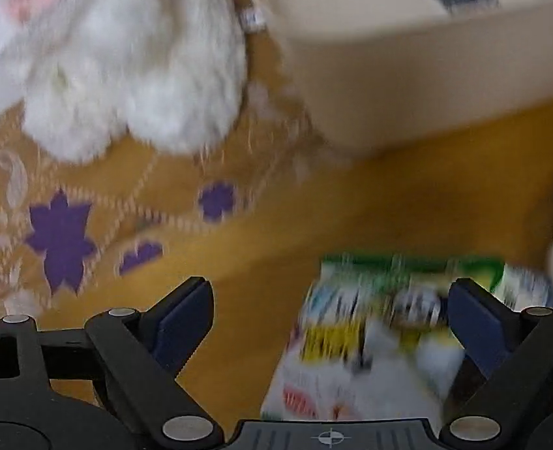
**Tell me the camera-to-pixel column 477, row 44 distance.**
About 18.7 cm.

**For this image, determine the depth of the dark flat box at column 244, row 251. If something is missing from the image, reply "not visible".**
not visible

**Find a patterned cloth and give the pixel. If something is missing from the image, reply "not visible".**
column 72, row 219

